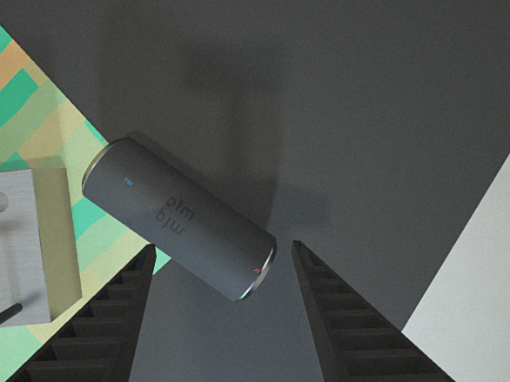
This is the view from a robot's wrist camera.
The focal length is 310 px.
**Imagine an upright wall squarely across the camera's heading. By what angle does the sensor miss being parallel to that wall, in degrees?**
85 degrees.

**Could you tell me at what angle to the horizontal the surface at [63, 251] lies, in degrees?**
90 degrees.

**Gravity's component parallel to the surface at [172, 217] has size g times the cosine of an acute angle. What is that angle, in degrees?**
84 degrees.

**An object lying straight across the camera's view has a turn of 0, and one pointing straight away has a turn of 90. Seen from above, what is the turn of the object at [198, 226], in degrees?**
35 degrees.

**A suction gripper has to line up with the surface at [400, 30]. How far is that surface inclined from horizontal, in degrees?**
0 degrees.

